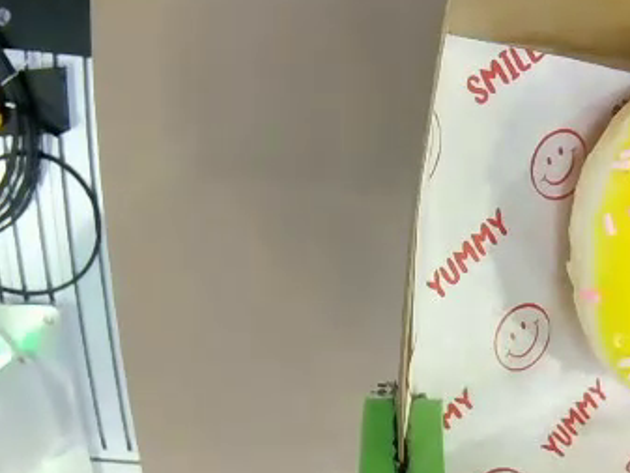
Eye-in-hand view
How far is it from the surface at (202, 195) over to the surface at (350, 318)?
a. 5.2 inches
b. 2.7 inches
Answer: a.
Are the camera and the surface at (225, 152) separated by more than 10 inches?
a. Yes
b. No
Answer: a.
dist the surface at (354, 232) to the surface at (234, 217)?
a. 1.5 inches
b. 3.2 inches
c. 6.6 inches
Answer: b.
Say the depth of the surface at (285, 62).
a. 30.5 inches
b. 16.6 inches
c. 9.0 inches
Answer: b.
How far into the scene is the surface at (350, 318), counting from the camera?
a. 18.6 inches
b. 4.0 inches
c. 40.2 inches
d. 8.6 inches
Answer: a.
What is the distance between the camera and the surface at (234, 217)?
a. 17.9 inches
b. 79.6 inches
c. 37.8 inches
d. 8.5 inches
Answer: a.
